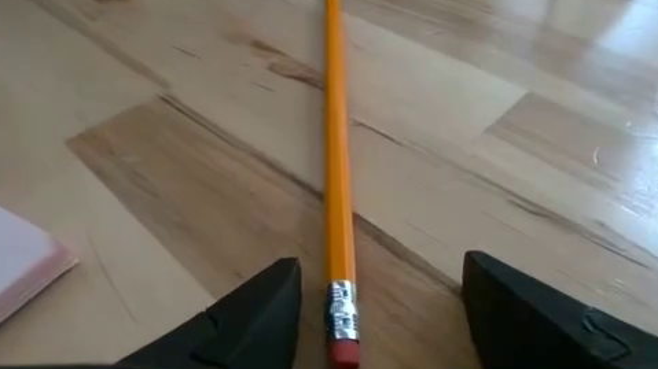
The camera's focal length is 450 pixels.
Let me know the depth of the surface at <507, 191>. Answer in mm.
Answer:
~121 mm.
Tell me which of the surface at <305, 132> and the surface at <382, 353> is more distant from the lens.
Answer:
The surface at <305, 132>.
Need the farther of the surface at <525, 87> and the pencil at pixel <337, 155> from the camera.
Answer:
The surface at <525, 87>.
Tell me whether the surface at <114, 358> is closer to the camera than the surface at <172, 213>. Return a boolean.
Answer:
True
